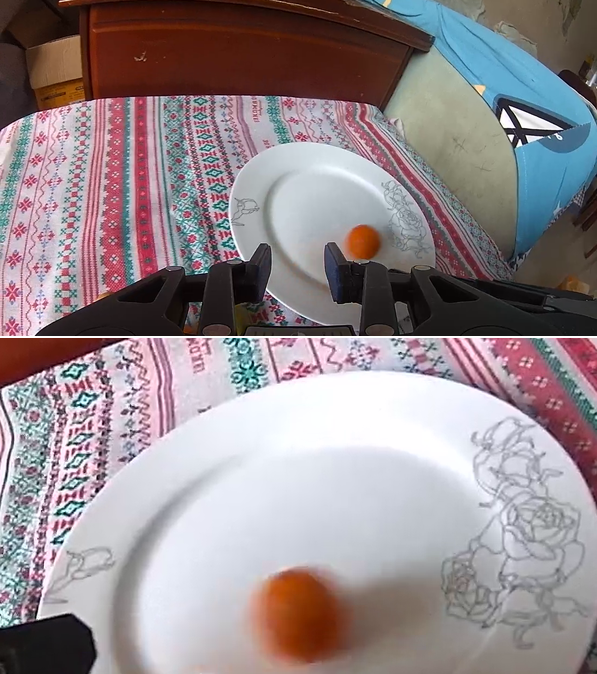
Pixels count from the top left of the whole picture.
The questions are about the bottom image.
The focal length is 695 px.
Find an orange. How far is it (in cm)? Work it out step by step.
Pixel: (299, 614)
Opposite edges: (284, 571), (314, 663)
Size in pixels = sqrt((314 - 284)^2 + (663 - 571)^2) = 97 px
Real size ≈ 3.1 cm
Distance = focal length * real size / size in pixels = 695 * 3.1 / 97 = 22.2 cm
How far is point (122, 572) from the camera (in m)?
0.268
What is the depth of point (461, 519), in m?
0.243
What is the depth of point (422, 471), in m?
0.264
